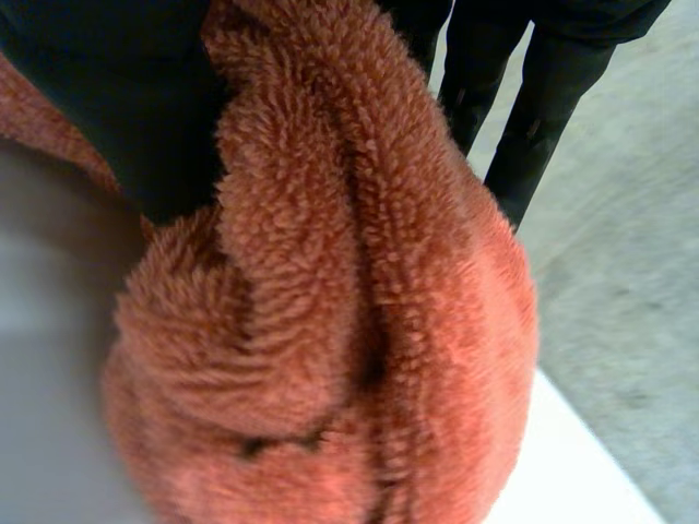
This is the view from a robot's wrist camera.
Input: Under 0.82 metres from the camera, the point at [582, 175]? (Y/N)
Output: Y
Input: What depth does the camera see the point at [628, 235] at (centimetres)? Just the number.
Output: 58
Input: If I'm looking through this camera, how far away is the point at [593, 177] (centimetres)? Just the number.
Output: 61
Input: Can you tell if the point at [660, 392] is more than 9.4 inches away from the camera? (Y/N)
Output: Y
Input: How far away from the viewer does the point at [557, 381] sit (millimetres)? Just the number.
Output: 596
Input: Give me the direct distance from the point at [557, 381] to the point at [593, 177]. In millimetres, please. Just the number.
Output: 294
